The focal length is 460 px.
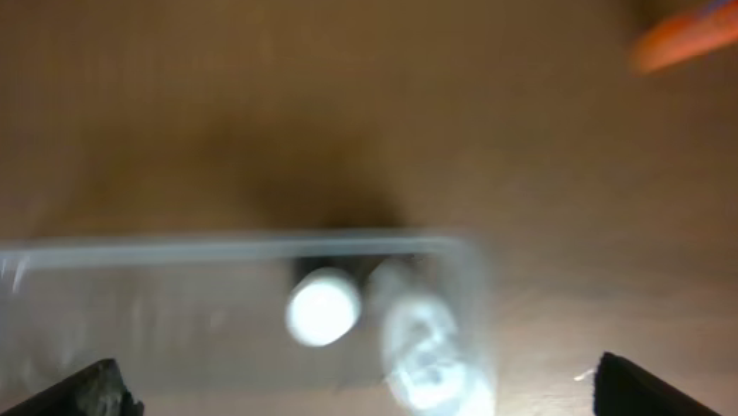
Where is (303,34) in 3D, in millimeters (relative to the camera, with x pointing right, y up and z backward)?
(-45, 119, -314)

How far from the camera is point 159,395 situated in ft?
1.052

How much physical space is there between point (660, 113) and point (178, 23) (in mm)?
344

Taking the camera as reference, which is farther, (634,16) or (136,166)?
(634,16)

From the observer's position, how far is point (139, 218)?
1.024 feet

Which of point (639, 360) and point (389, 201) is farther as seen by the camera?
point (639, 360)

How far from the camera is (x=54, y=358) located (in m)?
0.312

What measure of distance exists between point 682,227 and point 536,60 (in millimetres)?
163

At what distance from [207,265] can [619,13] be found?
0.339 meters

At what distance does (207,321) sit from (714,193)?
0.379 m

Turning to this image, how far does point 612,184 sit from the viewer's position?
0.339 metres

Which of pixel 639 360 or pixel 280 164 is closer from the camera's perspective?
pixel 280 164

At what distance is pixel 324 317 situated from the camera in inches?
8.21

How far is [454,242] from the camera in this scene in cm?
33.2

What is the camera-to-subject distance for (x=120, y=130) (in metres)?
0.307

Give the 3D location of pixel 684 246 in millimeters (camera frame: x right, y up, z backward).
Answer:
(231, -29, -347)

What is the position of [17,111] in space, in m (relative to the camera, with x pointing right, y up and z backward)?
(-0.242, 0.067, -0.300)

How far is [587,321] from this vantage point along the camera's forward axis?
1.132 feet

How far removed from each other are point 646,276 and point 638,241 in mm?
27

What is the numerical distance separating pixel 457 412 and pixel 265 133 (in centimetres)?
21.5

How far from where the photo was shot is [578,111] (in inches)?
13.14
